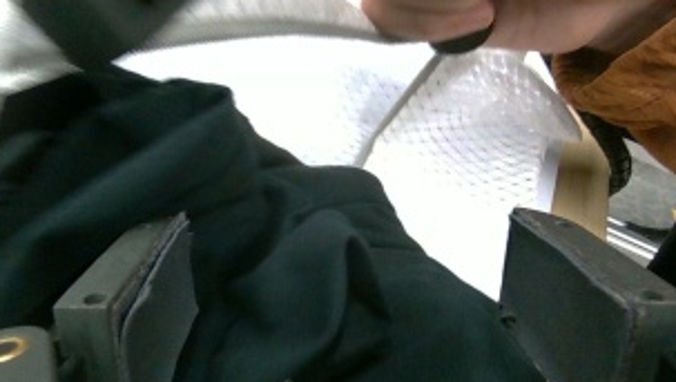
Input: Looking at this photo, what's the depth of the surface at (581, 77)? Measure in centimeters.
Output: 20.9 cm
Input: Looking at this photo, what's the depth of the surface at (121, 184)? Measure in centimeters.
Output: 9.4 cm
Input: Looking at this photo, what's the depth of the surface at (99, 166)? Measure in centimeters.
Output: 10.2 cm
Input: Looking at this photo, what's the depth of the surface at (507, 90)? Measure in centimeters.
Output: 26.9 cm
